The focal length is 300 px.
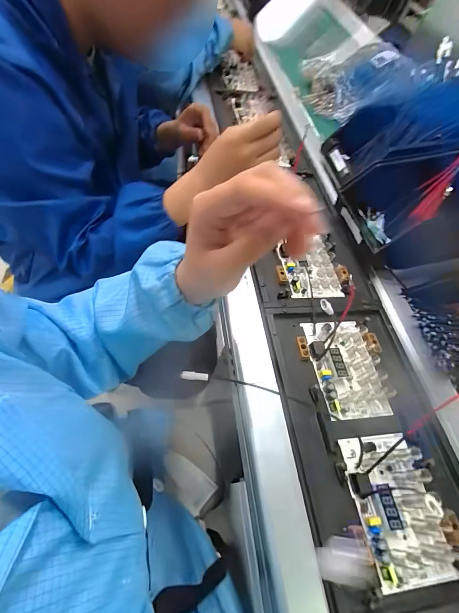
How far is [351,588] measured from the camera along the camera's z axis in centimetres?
31.1

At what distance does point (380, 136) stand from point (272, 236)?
61.6 cm

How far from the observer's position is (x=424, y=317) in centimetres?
48.9

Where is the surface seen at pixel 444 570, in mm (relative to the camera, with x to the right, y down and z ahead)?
(218, 269, 333)

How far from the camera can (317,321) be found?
46.4 centimetres

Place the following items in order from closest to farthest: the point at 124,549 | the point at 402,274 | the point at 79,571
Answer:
the point at 79,571 → the point at 124,549 → the point at 402,274

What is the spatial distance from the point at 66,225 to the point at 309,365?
420 mm

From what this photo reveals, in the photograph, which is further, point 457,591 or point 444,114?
point 444,114

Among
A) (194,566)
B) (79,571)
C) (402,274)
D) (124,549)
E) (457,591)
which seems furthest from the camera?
(402,274)

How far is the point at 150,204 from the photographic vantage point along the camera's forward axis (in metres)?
0.44

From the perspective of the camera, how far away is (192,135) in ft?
1.95

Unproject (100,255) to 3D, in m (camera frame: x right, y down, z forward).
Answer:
(-0.211, -0.084, 0.474)

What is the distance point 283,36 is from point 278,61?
9.4cm

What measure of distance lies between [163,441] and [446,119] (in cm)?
77.7

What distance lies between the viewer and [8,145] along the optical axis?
373mm

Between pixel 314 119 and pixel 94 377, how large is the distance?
2.797 ft

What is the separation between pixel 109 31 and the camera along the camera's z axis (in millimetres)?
518

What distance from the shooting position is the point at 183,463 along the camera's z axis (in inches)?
19.66

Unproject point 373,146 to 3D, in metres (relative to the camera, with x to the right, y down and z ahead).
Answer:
(0.294, -0.333, 0.631)

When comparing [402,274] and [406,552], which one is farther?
[402,274]

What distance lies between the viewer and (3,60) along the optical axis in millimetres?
328

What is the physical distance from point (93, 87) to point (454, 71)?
68.5 centimetres
